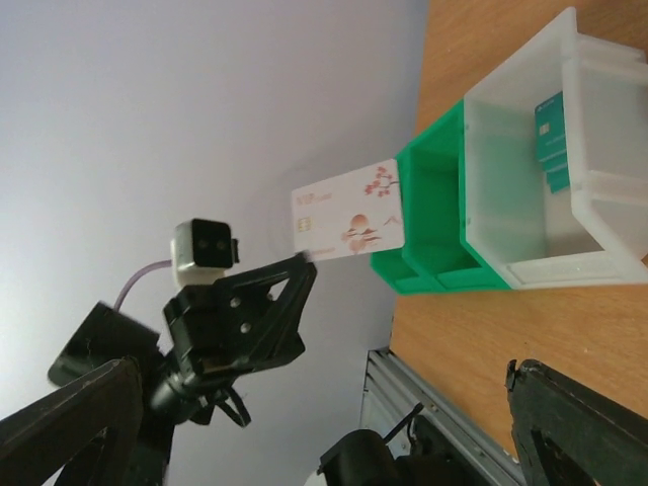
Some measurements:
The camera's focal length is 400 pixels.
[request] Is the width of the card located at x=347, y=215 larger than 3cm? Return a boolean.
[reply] True
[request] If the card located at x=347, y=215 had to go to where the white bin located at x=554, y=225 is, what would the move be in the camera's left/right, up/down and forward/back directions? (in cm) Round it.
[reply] 19 to the right / 0 down / 9 forward
